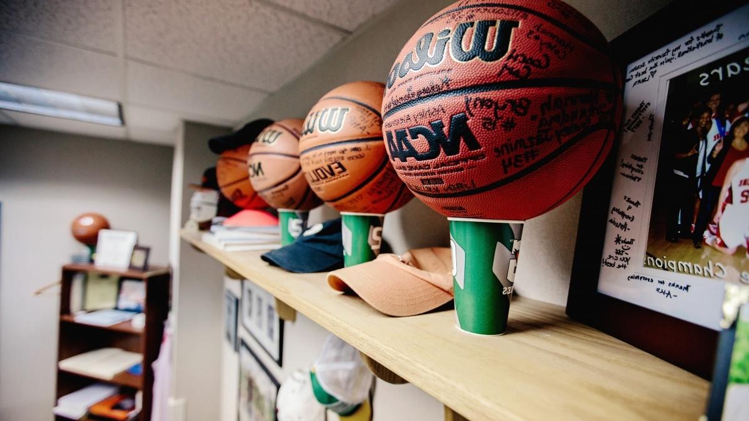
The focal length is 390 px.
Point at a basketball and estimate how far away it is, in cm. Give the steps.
Pixel: (349, 152)
Opposite edges: (334, 89), (366, 212)
Span in the image = √((366 − 334)² + (212 − 89)²) = 127 px
Real span ≈ 22.0 cm
Depth = focal length × real span / span in the image = 390 × 22.0 / 127 = 67.6 cm
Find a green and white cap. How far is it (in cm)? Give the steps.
Pixel: (341, 379)
Opposite edges: (328, 336), (357, 420)
Span in the image = √((357 − 328)² + (420 − 336)²) = 89 px
Real span ≈ 21.0 cm
Depth = focal length × real span / span in the image = 390 × 21.0 / 89 = 92.0 cm
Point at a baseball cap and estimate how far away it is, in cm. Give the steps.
Pixel: (401, 282)
Opposite edges: (330, 285), (452, 279)
Span in the image = √((452 − 330)² + (285 − 279)²) = 122 px
Real span ≈ 17.8 cm
Depth = focal length × real span / span in the image = 390 × 17.8 / 122 = 56.9 cm
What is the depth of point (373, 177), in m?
0.667
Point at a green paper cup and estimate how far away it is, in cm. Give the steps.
Pixel: (484, 272)
Opposite edges: (480, 333), (485, 219)
Span in the image = √((485 − 480)² + (333 − 219)²) = 114 px
Real span ≈ 14.0 cm
Depth = focal length × real span / span in the image = 390 × 14.0 / 114 = 47.9 cm
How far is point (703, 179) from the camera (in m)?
0.408
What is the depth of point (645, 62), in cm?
47.2
